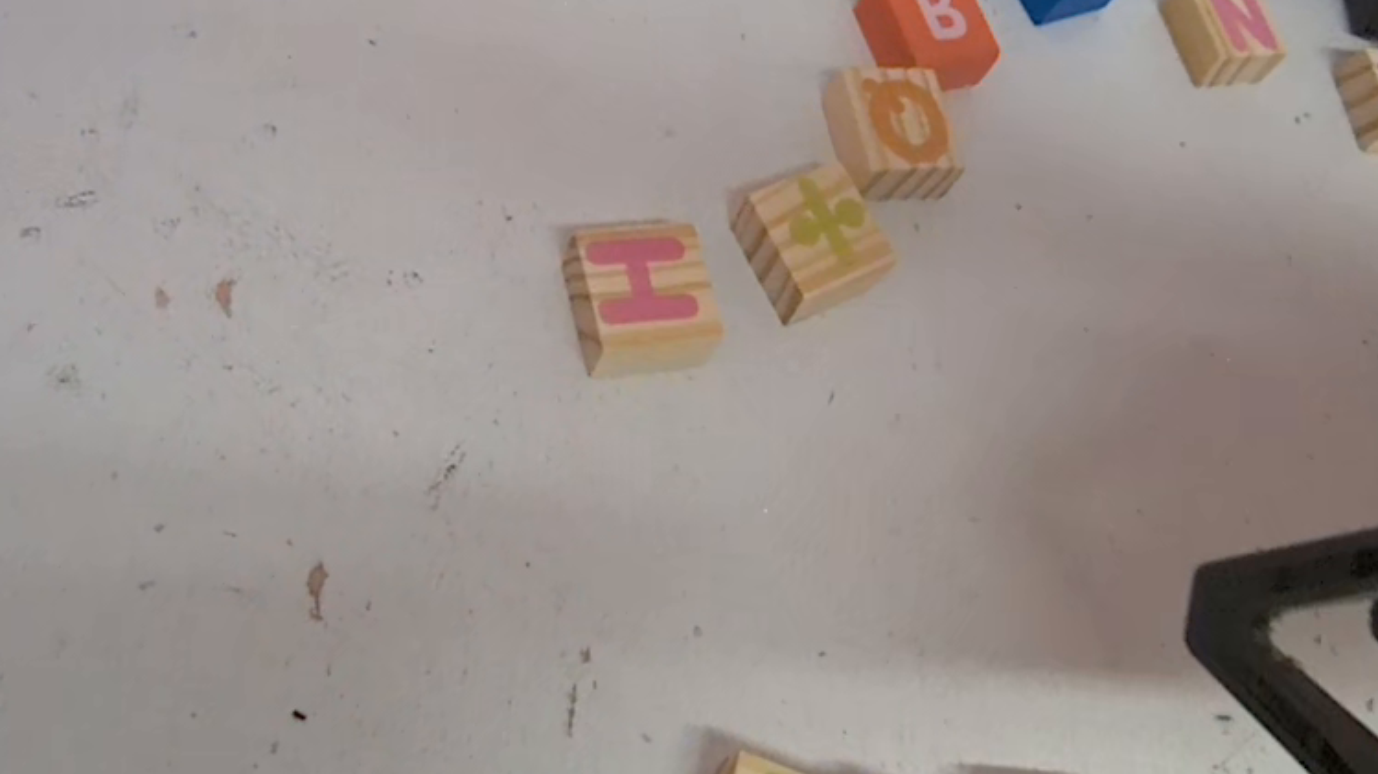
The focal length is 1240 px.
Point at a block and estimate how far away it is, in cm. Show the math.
Position in the image: (643, 300)
Opposite edges: (633, 222), (652, 370)
Apparent span = sqrt((652 - 633)^2 + (370 - 222)^2) = 149 px
True span ≈ 3.2 cm
Depth = focal length * true span / apparent span = 1240 * 3.2 / 149 = 26.6 cm
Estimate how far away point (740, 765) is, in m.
0.25
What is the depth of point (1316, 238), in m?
0.38
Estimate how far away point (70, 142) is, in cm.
26.1
